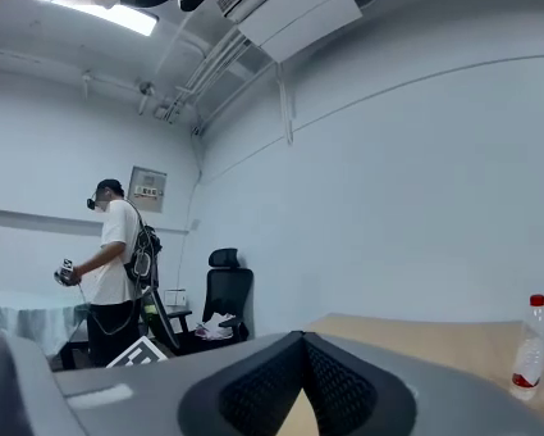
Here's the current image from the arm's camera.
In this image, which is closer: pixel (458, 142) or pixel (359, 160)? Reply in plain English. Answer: Pretty sure it's pixel (458, 142).
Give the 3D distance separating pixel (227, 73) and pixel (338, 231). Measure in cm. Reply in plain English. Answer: Best guess: 215.9cm.
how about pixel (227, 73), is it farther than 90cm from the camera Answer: Yes.
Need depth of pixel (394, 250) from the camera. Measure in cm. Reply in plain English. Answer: Close to 83.1cm.
